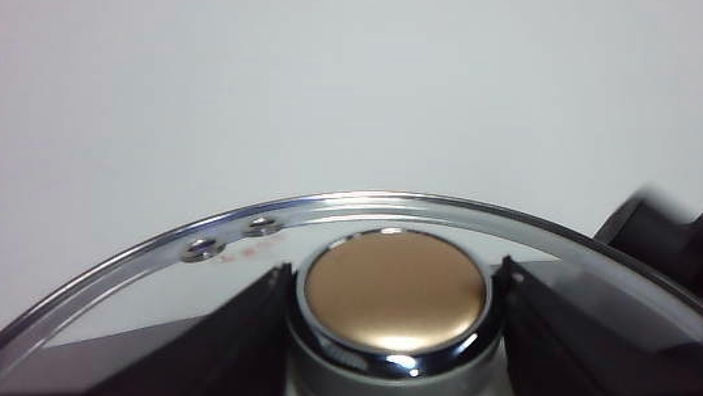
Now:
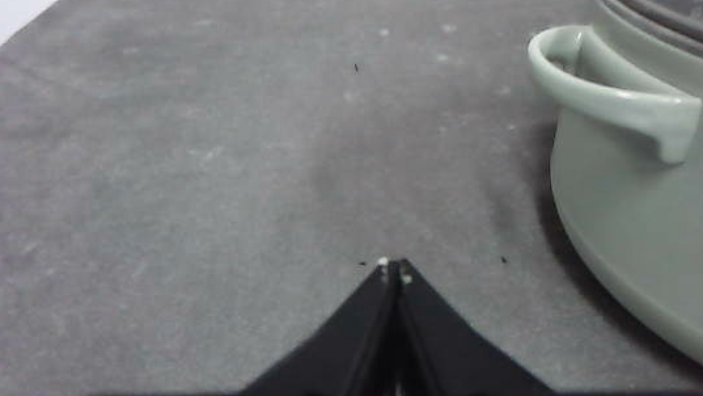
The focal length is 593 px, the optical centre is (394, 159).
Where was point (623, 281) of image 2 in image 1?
out of view
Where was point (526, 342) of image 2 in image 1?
out of view
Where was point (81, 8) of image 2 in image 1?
out of view
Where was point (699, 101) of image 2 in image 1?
out of view
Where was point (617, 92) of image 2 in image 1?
out of view
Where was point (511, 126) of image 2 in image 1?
out of view
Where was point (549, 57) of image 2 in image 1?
out of view
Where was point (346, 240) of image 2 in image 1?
out of view
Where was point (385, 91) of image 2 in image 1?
out of view
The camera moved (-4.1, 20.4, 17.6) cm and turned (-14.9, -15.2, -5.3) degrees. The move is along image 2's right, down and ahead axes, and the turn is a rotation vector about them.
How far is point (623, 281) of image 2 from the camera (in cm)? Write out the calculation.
In image 1: out of view, so can't triangulate
Estimated depth ≈ 24.5 cm
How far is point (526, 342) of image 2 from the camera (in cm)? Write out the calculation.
In image 1: out of view, so can't triangulate
Estimated depth ≈ 26.4 cm
